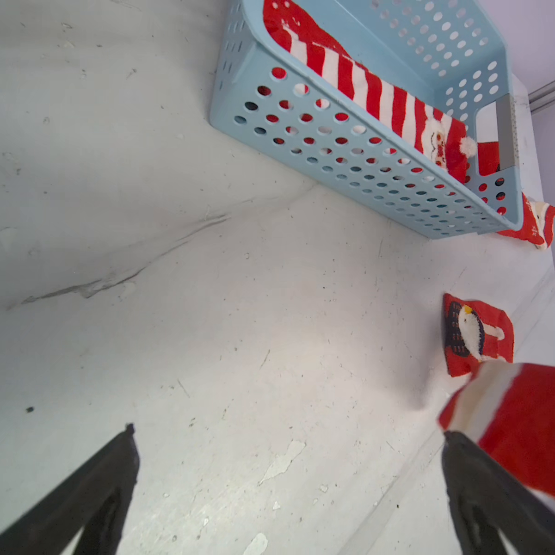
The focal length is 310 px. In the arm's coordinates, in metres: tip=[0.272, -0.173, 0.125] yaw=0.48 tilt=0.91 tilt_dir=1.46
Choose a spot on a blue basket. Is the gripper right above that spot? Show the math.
Blue basket: at (432, 47)
Going straight down, the gripper lands at: (188, 406)
Error right in the picture ≈ 0.226 m
Error up in the picture ≈ 0.339 m
Picture right, in the arm's axes = (cos(yaw), sin(yaw)) = (cos(0.48), sin(0.48)) = (0.887, 0.462)
Picture up, in the arm's axes = (-sin(yaw), cos(yaw)) = (-0.462, 0.887)
Move = error right × picture right + error up × picture up = 0.226 × (0.887, 0.462) + 0.339 × (-0.462, 0.887) = (0.044, 0.405) m
New position = tip + move = (0.272, -0.173) + (0.044, 0.405) = (0.316, 0.232) m
Distance to move = √(0.044² + 0.405²) = 0.407 m
Lined up (within 0.02 m)? 0.407 ≥ 0.02, so no
